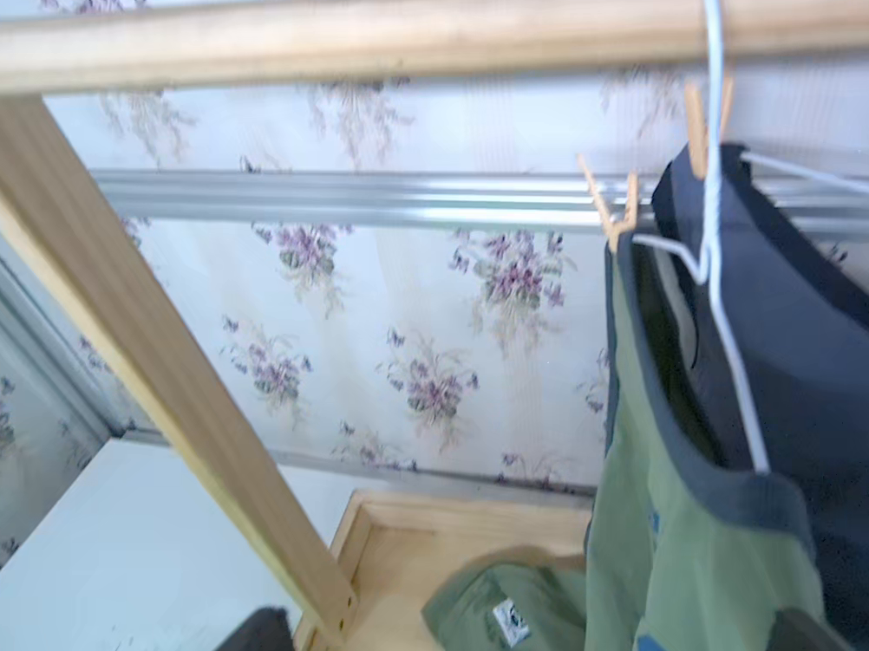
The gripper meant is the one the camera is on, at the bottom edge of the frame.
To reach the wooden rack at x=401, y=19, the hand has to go left.
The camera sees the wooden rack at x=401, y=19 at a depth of 19.5 centimetres.
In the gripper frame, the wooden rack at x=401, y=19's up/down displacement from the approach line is 8.2 centimetres up.
